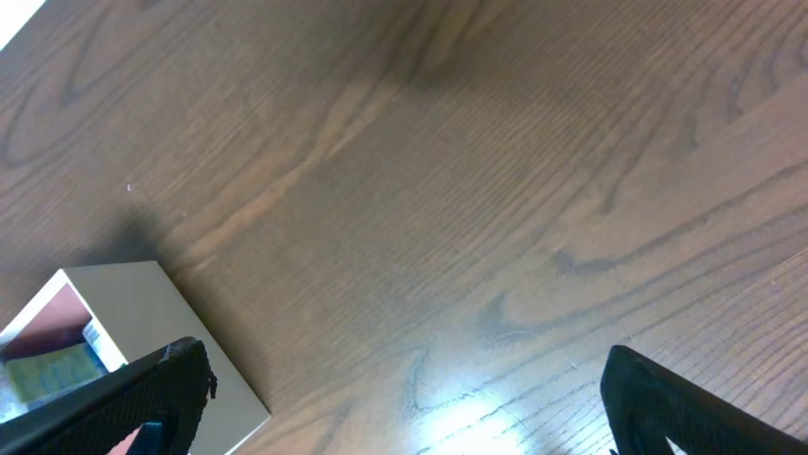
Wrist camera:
### sideways move needed to align with the box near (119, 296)? Report lengths in millimeters.
231mm to the left

### how far ahead of the gripper tips is the box along its axis
Report lengths in millimeters.
204mm

